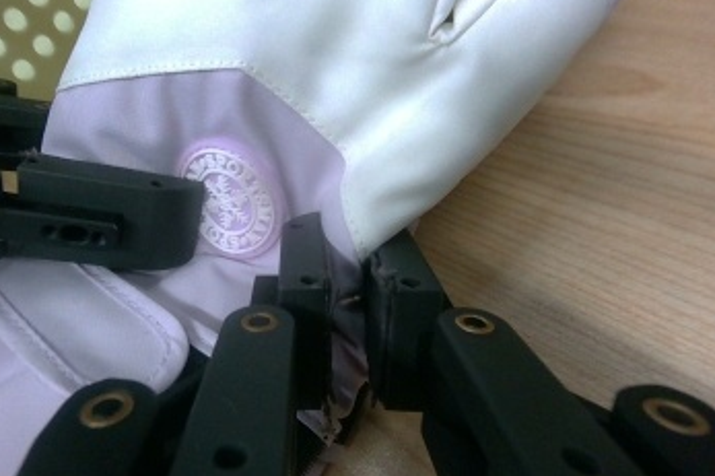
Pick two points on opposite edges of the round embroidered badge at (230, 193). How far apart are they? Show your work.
Physical size ≈ 2.5 cm
Edges: (216, 149), (250, 255)
Size in pixels = √((250 − 216)² + (255 − 149)²) = 111 px
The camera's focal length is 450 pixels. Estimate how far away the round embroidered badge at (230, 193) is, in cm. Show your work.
Depth = focal length × physical size / size in pixels = 450 × 2.5 / 111 = 10.1 cm
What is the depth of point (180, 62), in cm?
8.3
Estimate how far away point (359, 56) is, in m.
0.08
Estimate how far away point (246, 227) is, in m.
0.10
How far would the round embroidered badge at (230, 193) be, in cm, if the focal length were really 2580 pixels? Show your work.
Depth = focal length × physical size / size in pixels = 2580 × 2.5 / 111 = 58.1 cm
